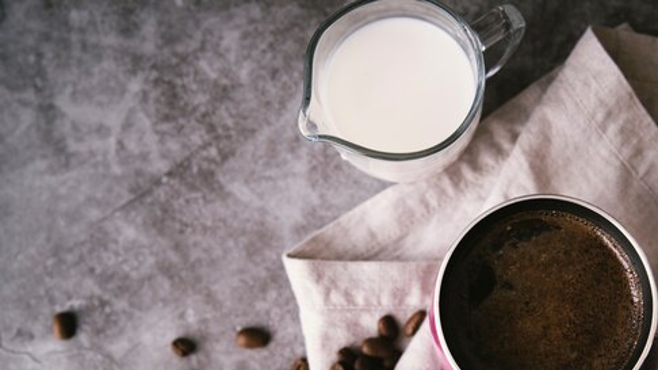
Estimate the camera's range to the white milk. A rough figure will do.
Approx. 47 centimeters
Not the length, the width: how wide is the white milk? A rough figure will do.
Approx. 7 centimeters
